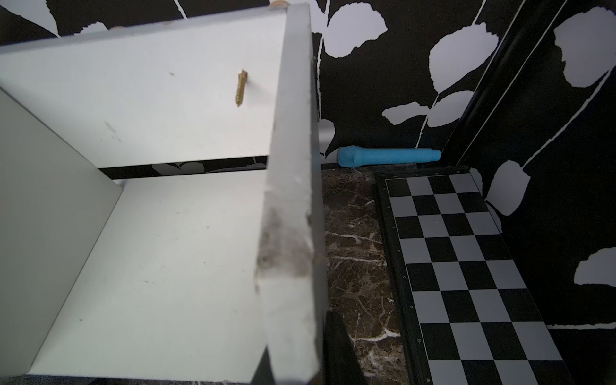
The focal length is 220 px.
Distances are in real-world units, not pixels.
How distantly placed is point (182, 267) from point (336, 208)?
1.097 ft

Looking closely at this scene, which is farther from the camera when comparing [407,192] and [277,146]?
[407,192]

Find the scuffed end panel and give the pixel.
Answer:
(293, 206)

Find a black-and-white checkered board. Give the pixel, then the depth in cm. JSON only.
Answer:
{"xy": [466, 267], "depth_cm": 33.1}

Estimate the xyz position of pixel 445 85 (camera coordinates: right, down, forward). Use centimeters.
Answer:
(24.5, -18.1, 37.4)

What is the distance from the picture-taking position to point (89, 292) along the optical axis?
16.1cm

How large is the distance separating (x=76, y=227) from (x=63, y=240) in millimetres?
11

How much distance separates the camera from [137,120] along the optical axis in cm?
13.7

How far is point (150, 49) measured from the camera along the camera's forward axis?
0.350 ft

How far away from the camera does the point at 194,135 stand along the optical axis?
0.146 meters

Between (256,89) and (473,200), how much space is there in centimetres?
42.6

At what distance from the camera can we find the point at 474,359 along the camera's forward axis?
0.905 feet

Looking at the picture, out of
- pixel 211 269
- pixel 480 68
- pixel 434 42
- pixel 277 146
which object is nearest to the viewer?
pixel 277 146

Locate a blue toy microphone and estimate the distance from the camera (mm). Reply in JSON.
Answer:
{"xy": [386, 155], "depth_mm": 483}

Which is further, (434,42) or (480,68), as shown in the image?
(480,68)

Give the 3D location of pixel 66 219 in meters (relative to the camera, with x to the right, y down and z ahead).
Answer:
(-0.173, 0.015, 0.156)

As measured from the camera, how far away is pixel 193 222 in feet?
0.603

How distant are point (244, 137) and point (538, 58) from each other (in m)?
0.421

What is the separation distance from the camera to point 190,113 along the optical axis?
0.434ft

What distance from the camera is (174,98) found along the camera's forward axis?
0.125 metres
